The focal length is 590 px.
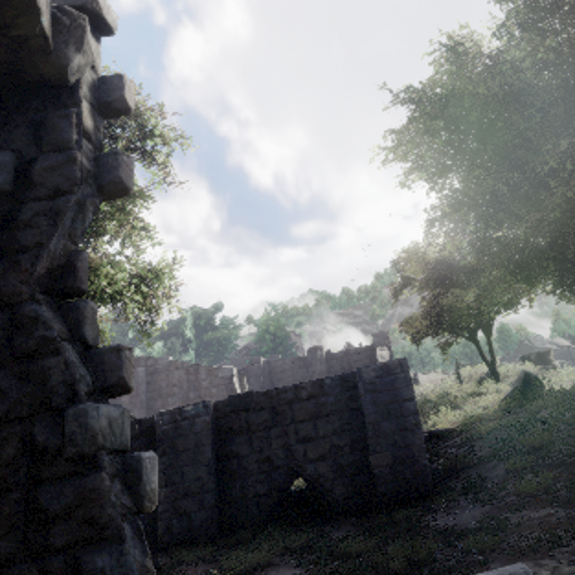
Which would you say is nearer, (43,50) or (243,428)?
(43,50)

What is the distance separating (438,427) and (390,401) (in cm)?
738

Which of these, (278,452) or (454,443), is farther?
(454,443)

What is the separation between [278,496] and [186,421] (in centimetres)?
284

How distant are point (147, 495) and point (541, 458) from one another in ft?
37.7

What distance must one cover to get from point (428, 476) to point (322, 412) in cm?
299

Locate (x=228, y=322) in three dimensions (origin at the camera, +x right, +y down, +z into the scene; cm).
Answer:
(-687, 376, 8254)

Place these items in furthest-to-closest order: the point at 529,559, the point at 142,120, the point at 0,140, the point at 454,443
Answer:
the point at 454,443 → the point at 142,120 → the point at 529,559 → the point at 0,140

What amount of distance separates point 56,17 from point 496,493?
1190cm

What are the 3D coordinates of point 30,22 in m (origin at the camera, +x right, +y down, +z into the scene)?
(-1.93, -2.05, 4.63)

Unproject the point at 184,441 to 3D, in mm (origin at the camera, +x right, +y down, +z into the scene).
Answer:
(-2231, 3464, 15804)

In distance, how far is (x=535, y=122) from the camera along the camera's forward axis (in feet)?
27.5

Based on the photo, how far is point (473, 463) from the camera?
1564 cm

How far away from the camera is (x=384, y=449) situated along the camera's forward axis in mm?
14782

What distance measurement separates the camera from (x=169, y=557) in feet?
43.4

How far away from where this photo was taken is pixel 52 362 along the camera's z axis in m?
4.76

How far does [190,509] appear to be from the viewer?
15.4 m

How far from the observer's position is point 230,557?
1222 cm

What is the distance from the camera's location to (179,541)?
1530 cm

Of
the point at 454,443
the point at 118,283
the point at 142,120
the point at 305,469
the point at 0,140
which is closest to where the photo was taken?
the point at 0,140

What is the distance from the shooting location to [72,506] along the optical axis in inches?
176

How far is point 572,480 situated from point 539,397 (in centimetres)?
961

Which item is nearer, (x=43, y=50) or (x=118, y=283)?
(x=43, y=50)
